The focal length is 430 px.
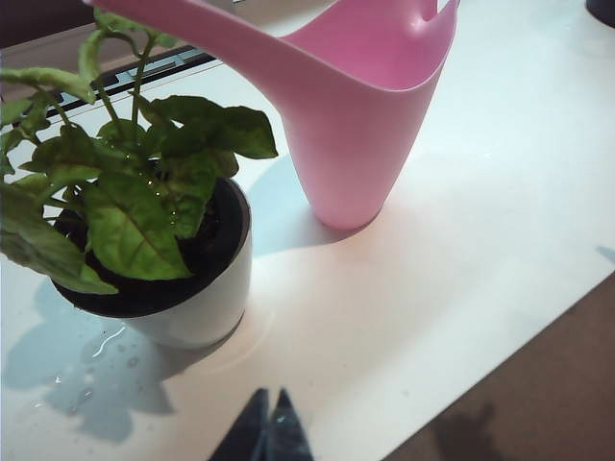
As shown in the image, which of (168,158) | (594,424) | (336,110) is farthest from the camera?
(594,424)

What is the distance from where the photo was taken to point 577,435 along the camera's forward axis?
34.9 centimetres

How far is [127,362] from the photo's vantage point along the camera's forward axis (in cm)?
38.5

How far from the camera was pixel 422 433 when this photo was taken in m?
0.349

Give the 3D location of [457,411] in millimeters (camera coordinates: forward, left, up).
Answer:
(360, -117, -148)

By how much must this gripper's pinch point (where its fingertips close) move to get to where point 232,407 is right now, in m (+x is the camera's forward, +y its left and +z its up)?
(0.267, 0.060, -0.108)

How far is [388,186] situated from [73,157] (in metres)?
0.276

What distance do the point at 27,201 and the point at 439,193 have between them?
16.92 inches

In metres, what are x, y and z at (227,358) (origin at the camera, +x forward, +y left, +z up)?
(0.387, 0.078, -0.113)

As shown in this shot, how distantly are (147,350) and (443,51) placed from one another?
357 mm

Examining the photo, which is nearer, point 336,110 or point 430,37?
point 336,110

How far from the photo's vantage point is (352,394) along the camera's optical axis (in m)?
0.368

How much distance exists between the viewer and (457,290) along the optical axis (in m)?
0.427

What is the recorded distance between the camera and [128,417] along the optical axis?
0.358m

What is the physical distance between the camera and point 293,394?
1.208 feet

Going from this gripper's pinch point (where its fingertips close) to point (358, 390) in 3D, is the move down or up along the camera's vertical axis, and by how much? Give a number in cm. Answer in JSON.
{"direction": "down", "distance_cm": 9.6}

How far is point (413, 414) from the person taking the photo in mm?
358

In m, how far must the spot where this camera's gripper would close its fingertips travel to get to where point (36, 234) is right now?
0.116

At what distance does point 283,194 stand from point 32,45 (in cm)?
43.4

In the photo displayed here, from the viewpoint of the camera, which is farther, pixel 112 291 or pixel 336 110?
pixel 336 110

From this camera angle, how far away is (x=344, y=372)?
1.243 ft

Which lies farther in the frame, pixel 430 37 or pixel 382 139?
pixel 430 37

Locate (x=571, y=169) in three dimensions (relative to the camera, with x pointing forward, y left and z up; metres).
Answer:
(0.527, -0.307, 0.075)

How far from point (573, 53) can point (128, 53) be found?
69.2 cm

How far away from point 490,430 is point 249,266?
23.4cm

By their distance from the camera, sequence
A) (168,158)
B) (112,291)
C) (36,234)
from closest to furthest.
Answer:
(36,234) < (112,291) < (168,158)

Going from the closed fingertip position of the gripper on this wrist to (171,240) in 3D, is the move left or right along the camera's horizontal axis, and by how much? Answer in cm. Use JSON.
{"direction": "left", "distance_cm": 5.8}
